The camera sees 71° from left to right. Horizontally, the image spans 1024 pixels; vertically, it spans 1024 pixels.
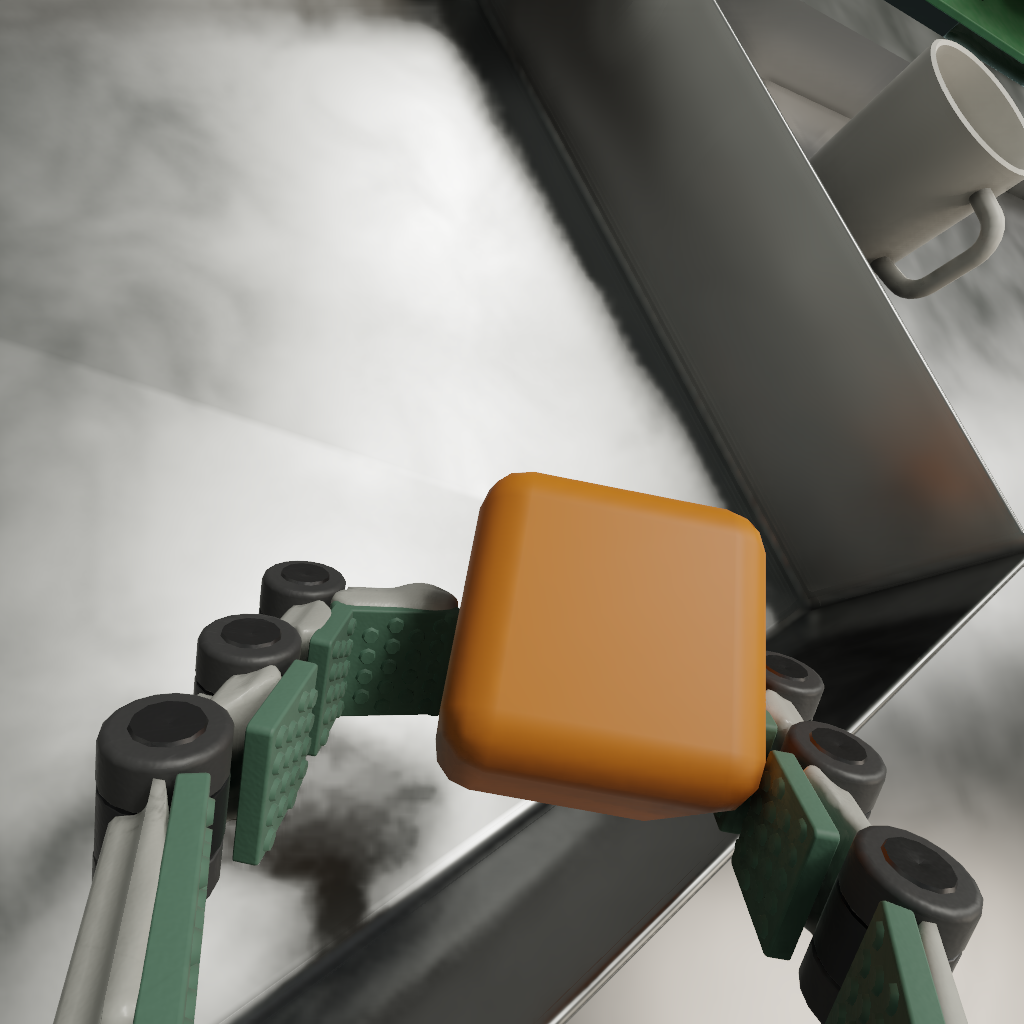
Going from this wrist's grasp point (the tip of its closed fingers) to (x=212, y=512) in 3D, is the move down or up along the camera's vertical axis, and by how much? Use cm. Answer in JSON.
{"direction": "up", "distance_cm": 2.9}

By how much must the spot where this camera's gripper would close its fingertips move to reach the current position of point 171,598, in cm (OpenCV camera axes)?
(-10.3, -0.5, 5.6)

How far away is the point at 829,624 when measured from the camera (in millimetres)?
285

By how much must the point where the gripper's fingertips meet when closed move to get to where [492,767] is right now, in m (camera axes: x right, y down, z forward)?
(-0.009, 0.008, -0.044)

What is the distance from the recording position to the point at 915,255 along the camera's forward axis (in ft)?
1.704

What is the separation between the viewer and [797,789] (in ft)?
0.329

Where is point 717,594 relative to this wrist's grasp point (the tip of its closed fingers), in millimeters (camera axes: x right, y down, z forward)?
(26, -16, -34)

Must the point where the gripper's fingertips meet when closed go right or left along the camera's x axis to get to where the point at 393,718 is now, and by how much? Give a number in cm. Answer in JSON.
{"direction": "left", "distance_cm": 4.3}

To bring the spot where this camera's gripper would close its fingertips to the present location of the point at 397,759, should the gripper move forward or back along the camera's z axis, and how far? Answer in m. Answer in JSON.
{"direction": "forward", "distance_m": 0.071}

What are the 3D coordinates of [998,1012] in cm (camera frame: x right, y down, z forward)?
(20.8, 21.4, 30.7)

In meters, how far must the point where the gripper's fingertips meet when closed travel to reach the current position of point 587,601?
0.041

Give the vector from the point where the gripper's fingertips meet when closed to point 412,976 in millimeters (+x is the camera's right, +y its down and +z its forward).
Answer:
(-29, 75, 13)

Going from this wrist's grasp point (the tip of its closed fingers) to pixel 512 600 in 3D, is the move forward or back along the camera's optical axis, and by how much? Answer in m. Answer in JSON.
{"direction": "back", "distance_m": 0.038}

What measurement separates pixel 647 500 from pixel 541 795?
54 millimetres

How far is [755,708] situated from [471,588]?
46 mm

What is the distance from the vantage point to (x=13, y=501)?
19.2cm

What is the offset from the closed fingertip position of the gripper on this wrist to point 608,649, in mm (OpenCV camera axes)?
(8, -9, -40)

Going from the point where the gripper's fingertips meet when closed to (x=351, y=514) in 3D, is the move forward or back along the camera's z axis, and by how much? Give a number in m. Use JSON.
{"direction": "forward", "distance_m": 0.090}

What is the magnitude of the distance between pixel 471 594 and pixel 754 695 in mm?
45

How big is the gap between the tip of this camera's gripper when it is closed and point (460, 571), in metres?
0.106
